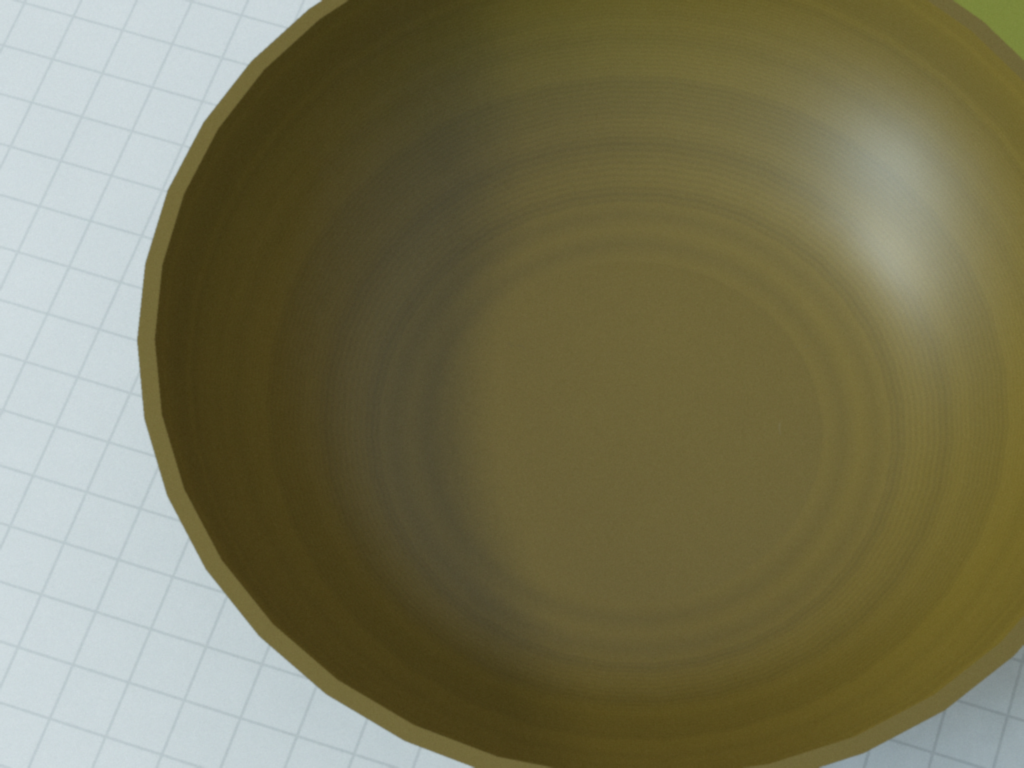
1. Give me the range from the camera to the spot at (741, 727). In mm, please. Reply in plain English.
Looks like 465 millimetres.
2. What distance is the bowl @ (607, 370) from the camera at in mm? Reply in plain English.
Depth: 513 millimetres.
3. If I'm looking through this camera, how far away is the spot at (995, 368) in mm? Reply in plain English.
The spot at (995, 368) sits about 495 millimetres away.
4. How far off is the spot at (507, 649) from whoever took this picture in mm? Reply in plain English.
Its depth is about 484 millimetres.
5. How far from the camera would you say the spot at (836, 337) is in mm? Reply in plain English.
The camera is 514 millimetres from the spot at (836, 337).
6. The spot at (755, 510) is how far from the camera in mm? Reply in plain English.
About 499 millimetres.
